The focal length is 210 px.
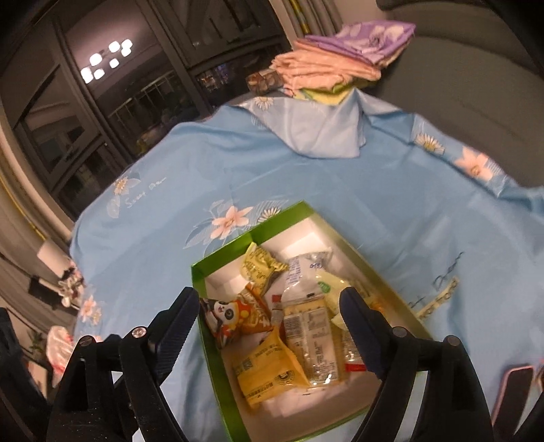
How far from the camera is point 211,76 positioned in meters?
0.970

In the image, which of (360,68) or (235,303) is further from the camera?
(360,68)

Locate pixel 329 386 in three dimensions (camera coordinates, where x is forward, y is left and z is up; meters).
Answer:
(0.182, -0.066, -0.172)

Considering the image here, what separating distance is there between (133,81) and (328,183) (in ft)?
4.206

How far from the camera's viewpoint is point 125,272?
51.3cm

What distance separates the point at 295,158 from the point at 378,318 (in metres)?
0.531

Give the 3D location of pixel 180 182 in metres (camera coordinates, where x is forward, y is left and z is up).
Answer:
(0.590, 0.277, 0.155)

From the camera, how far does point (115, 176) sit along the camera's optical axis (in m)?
1.036

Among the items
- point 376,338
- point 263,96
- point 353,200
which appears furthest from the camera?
point 263,96

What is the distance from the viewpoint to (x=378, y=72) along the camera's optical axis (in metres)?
0.394

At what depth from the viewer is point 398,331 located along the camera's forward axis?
0.221 feet

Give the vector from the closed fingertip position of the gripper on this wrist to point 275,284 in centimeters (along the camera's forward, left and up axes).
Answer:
(18.0, -0.6, -4.1)

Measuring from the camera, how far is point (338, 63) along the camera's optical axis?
431 mm

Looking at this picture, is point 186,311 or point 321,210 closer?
point 186,311

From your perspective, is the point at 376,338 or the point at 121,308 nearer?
the point at 376,338

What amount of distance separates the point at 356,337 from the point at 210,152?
2.040ft

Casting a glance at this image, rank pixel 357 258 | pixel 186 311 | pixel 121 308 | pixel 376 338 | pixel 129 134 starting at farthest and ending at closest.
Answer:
1. pixel 129 134
2. pixel 121 308
3. pixel 357 258
4. pixel 186 311
5. pixel 376 338

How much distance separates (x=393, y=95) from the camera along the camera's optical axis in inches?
16.36

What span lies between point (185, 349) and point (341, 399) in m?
0.248

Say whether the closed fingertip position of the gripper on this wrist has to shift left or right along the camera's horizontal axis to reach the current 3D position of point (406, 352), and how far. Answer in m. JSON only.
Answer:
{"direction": "right", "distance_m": 0.049}

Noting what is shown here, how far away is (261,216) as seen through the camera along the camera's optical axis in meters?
0.429

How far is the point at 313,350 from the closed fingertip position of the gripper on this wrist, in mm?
117

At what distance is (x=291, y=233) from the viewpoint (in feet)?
1.100

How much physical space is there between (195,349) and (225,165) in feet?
1.634

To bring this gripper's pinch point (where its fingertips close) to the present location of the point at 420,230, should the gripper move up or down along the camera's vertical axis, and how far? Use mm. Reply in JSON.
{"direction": "up", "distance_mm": 40}

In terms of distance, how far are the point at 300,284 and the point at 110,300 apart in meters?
0.566

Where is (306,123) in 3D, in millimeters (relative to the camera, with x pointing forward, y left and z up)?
(510, -97, 297)
